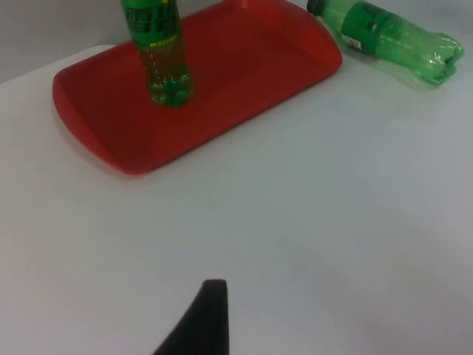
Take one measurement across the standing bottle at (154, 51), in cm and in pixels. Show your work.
Real size ≈ 5.5 cm
Edge pixels: (138, 55), (183, 46)
Apparent size = √((183 - 138)² + (55 - 46)²) = 46 px
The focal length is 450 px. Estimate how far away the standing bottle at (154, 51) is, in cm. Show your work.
Distance = focal length × real size / apparent size = 450 × 5.5 / 46 = 53.8 cm
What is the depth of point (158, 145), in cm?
56.6
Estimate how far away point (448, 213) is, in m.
0.472
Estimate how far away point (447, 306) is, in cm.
40.9
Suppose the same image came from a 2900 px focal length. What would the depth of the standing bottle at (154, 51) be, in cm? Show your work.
Distance = focal length × real size / apparent size = 2900 × 5.5 / 46 = 346.7 cm
